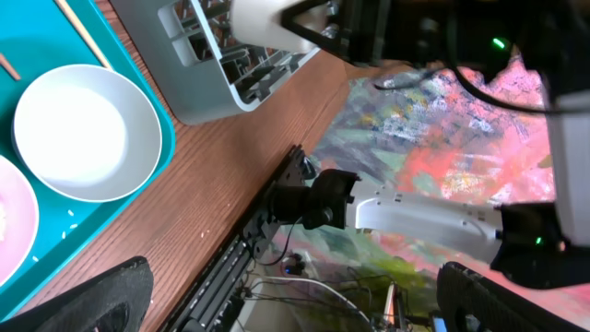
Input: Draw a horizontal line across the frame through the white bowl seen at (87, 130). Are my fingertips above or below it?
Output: Below
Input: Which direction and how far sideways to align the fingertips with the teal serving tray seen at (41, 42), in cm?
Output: Left by 22.7cm
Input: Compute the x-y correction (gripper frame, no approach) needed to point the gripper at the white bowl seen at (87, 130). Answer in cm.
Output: Left by 20.5cm, then down by 2.4cm
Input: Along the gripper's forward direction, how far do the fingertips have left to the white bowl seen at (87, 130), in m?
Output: 0.206m
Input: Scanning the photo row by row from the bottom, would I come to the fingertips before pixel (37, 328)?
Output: Nope
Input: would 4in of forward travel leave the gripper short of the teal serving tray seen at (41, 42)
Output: Yep
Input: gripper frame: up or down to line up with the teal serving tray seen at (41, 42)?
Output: Up
